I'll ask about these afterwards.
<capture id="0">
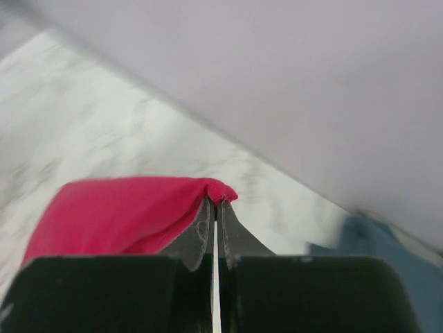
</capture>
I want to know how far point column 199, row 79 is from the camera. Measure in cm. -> 50.3 centimetres.
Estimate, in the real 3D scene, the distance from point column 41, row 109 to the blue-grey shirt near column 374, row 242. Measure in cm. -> 64.1 centimetres.
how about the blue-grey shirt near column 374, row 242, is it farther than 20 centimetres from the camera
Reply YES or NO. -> YES.
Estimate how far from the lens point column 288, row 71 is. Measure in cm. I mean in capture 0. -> 38.9 centimetres.
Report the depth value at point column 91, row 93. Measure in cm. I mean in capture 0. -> 51.7 centimetres.
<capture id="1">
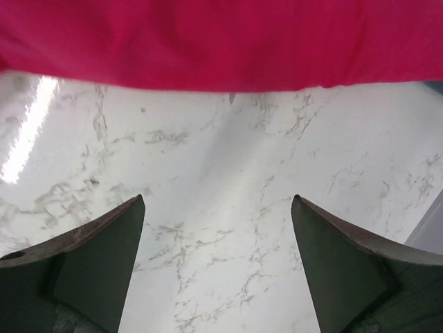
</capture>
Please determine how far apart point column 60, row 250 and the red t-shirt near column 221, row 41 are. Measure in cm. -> 19.0 centimetres.
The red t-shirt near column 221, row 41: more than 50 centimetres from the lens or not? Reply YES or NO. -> NO.
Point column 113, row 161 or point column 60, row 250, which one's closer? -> Point column 60, row 250.
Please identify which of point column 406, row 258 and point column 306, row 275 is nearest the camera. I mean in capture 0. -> Point column 306, row 275.
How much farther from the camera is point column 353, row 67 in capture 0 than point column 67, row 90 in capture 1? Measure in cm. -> 11.1 centimetres.
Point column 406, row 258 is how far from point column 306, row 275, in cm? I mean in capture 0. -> 55.4 centimetres.
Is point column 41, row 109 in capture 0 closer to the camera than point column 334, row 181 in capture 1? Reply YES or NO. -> NO.
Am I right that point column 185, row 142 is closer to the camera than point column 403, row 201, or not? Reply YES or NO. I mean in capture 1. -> YES.
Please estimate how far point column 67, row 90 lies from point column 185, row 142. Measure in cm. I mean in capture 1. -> 10.7 centimetres.
